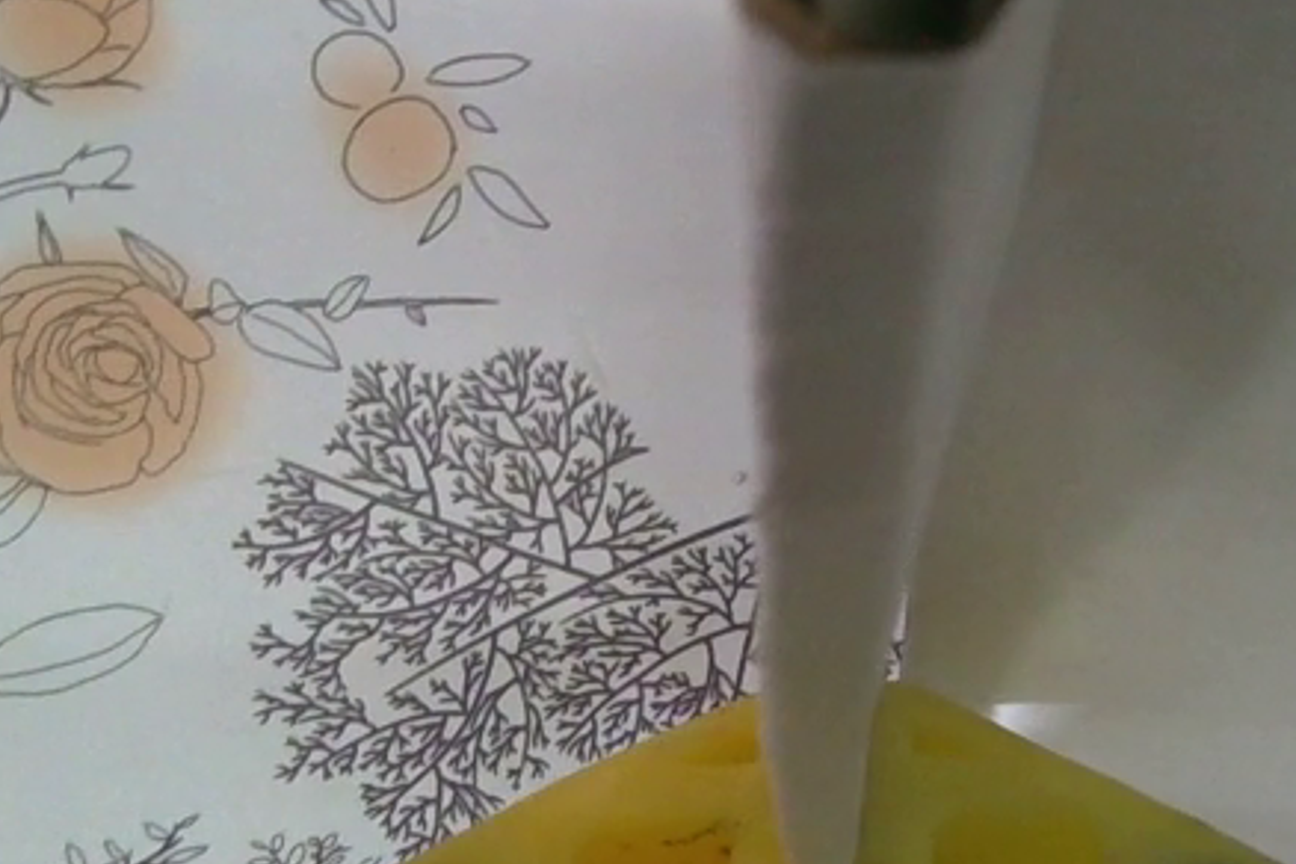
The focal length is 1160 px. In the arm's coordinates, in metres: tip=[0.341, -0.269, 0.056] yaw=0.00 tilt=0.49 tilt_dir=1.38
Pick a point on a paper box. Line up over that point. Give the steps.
Paper box: at (1264, 489)
Where the gripper would land: (799, 639)
Offset right in the picture: about 0.047 m
Offset up in the picture: about 0.018 m
Picture right, in the arm's axes = (cos(yaw), sin(yaw)) = (cos(0.00), sin(0.00)) = (1.000, 0.000)
Picture up, in the arm's axes = (-sin(yaw), cos(yaw)) = (0.000, 1.000)
Move = offset right * picture right + offset up * picture up = 0.047 * (1.000, 0.000) + 0.018 * (0.000, 1.000) = (0.047, 0.018) m
Target = tip + move = (0.341, -0.269) + (0.047, 0.018) = (0.388, -0.251) m
Distance to move = sqrt(0.047^2 + 0.018^2) = 0.050 m
Lined up already (within 0.02 m)? 0.050 >= 0.02, so no
